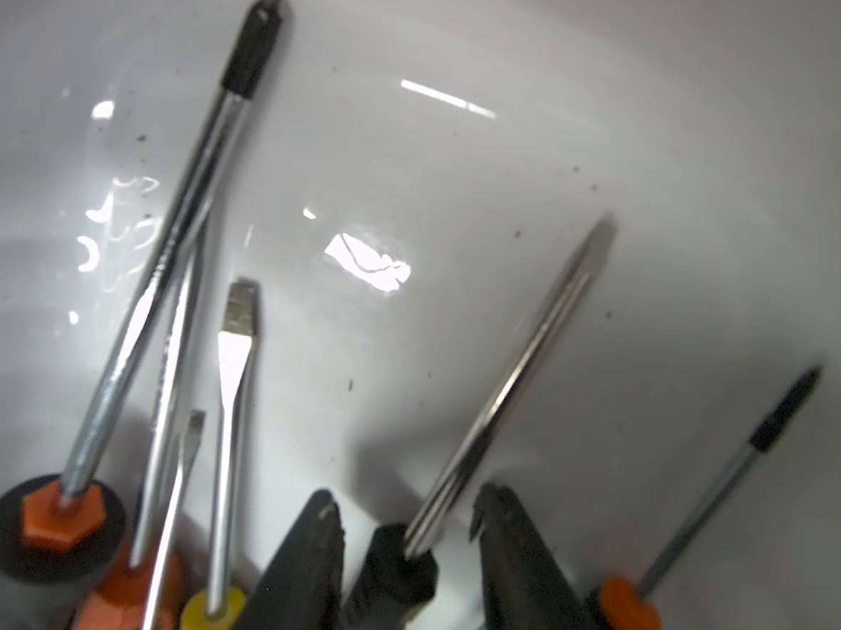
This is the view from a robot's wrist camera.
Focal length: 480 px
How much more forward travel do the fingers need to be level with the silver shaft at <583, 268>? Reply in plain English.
The approach-axis offset between the TCP and the silver shaft at <583, 268> is 1.3 cm.
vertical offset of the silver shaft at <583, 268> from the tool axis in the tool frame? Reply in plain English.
In gripper coordinates, the vertical correction needed to align with the silver shaft at <583, 268> is 4.7 cm up.
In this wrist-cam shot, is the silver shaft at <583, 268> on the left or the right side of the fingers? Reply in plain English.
In the photo, the silver shaft at <583, 268> is found to the right of the gripper.
